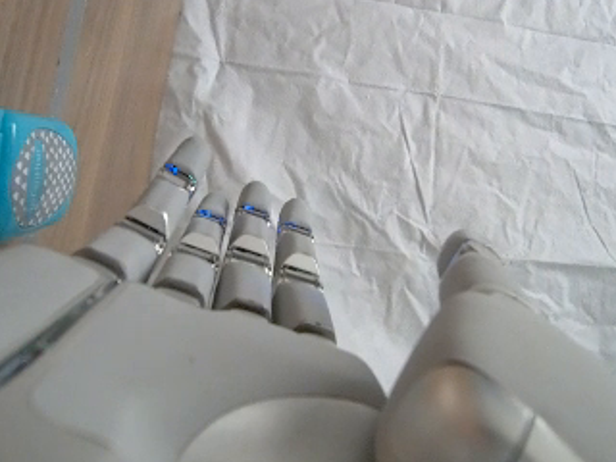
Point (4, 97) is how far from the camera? 8.0 inches
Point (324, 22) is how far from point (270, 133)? 6.3 inches
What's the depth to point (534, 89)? 23.8 inches
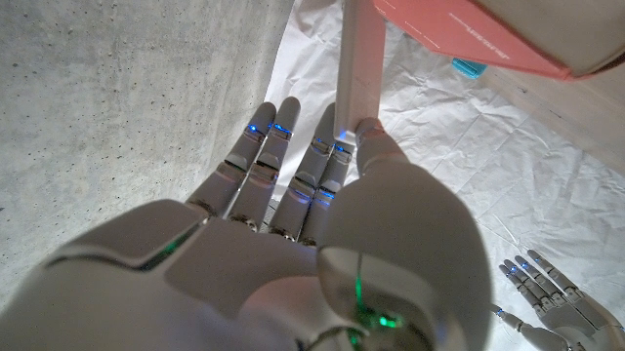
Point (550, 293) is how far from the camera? 17.0 inches
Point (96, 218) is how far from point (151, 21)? 17.7 inches
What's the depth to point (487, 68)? 16.8 inches
